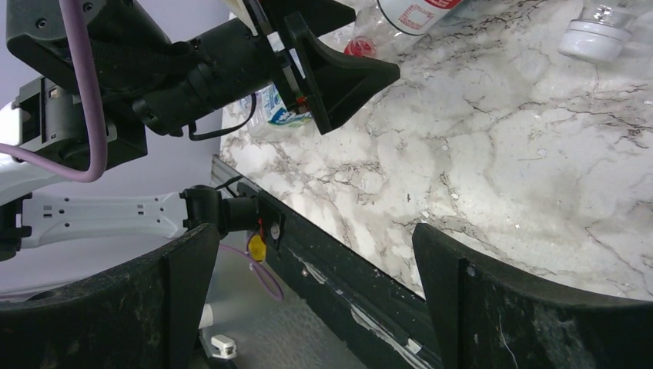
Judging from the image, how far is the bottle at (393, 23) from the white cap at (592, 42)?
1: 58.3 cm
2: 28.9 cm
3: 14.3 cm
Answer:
3
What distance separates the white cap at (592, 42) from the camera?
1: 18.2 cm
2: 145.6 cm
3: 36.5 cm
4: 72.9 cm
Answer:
1
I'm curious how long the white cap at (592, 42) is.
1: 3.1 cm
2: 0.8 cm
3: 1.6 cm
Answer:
1
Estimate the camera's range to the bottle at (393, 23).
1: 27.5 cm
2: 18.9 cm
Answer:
1
